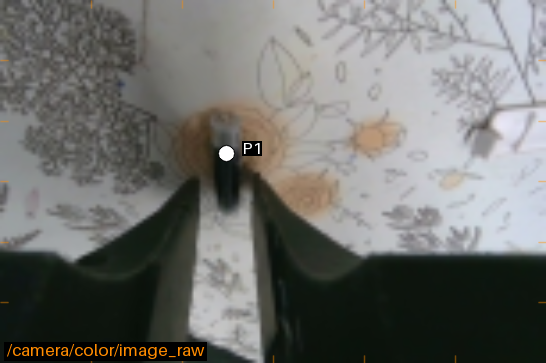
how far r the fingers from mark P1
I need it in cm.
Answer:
Around 2.0 centimeters
